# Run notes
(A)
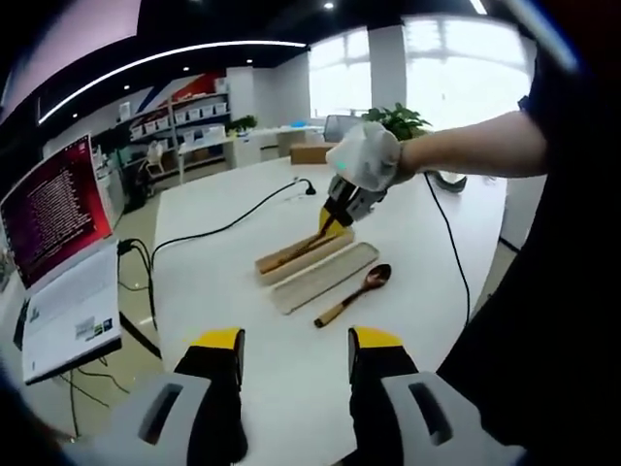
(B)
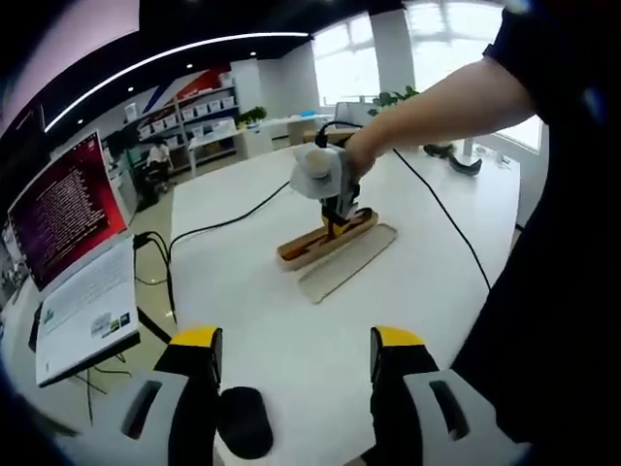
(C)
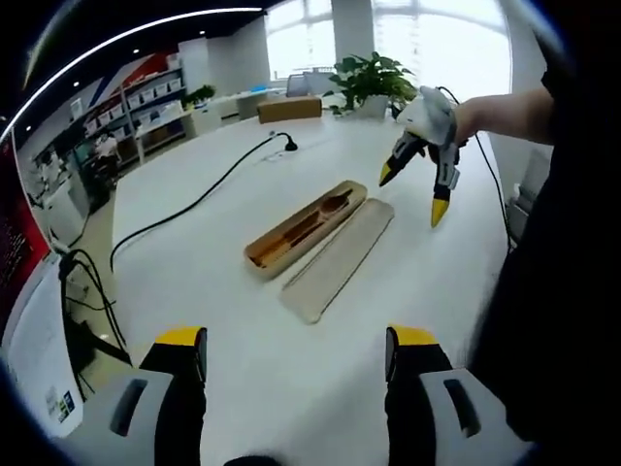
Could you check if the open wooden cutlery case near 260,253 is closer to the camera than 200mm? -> Nope.
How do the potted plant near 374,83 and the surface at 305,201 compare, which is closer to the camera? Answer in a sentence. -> Of the potted plant near 374,83 and the surface at 305,201, the camera is closer to the surface at 305,201.
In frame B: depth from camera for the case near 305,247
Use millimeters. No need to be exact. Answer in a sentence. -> The z-distance from the camera to the case near 305,247 is 383mm.
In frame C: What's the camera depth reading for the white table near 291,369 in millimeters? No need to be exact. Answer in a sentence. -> The z-distance from the camera to the white table near 291,369 is 171mm.
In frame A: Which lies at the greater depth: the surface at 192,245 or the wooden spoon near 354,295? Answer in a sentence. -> Between the surface at 192,245 and the wooden spoon near 354,295, the one lying at greater depth is the surface at 192,245.
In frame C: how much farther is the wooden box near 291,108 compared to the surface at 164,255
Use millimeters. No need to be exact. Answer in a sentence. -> With the surface at 164,255 set to zero depth, the wooden box near 291,108 sits at 518mm.
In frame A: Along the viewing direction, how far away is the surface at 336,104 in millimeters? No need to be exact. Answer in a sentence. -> In camera coordinates, the surface at 336,104 has a depth of 3190mm.
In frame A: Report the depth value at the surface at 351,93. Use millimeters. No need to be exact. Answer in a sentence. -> The surface at 351,93 appears at a camera distance of 2839mm.
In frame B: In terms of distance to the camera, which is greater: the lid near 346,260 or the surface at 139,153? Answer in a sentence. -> Of the pair the lid near 346,260 and the surface at 139,153, the one farther out is the surface at 139,153.
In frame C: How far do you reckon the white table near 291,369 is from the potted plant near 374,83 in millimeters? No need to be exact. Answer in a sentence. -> The Euclidean distance from the white table near 291,369 to the potted plant near 374,83 measures 1051mm.
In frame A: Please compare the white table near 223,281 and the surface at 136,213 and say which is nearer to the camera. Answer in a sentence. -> In the depth comparison of the white table near 223,281 and the surface at 136,213, the closer one is the white table near 223,281.
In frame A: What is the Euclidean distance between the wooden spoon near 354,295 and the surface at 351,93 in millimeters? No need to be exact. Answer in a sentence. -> The vector from the wooden spoon near 354,295 to the surface at 351,93 has a length of 3622mm.
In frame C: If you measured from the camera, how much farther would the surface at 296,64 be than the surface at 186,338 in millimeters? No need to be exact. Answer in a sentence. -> The difference in camera distance, the surface at 296,64 minus the surface at 186,338, is 2333mm.
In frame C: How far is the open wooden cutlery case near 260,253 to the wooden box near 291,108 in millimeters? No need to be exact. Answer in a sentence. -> The distance from the open wooden cutlery case near 260,253 to the wooden box near 291,108 is 807mm.
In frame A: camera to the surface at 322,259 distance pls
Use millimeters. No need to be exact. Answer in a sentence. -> The scene depth at the surface at 322,259 is 404mm.
